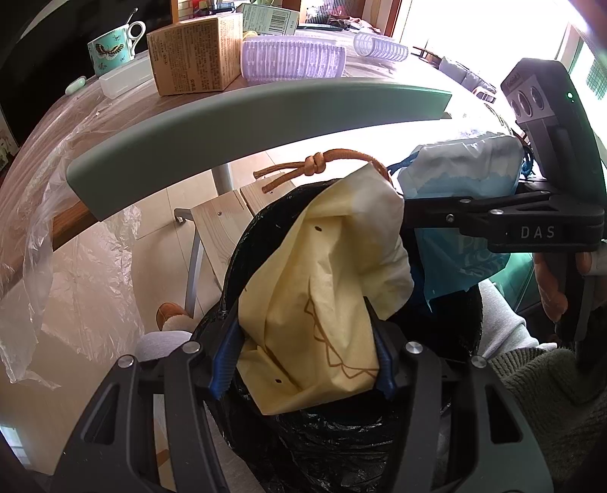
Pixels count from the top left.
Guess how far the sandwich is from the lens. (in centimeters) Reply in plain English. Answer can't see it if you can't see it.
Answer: can't see it
